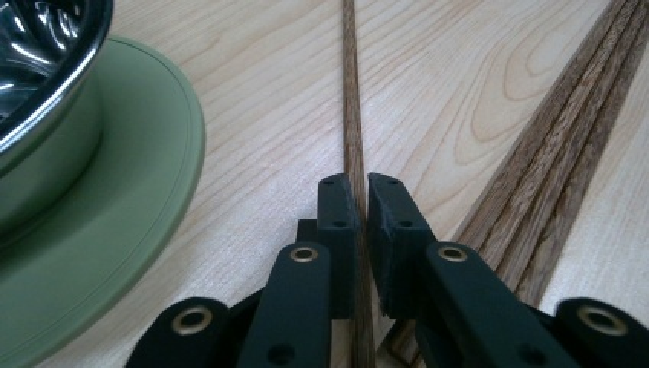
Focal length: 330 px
closer to viewer the green saucer seen at (115, 223) vs the surface at (299, 114): the green saucer seen at (115, 223)
the shiny steel bowl seen at (42, 52) distance from viewpoint: 12 cm
far object the surface at (126, 313) vs the single brown chopstick seen at (352, 100): the single brown chopstick seen at (352, 100)
farther from camera (the surface at (81, 72) vs the surface at (126, 278)): the surface at (126, 278)
dist the single brown chopstick seen at (352, 100) to the surface at (126, 278): 11 cm
closer: the surface at (421, 91) or the surface at (60, 137): the surface at (60, 137)
the surface at (438, 42) distance to camera: 17 cm
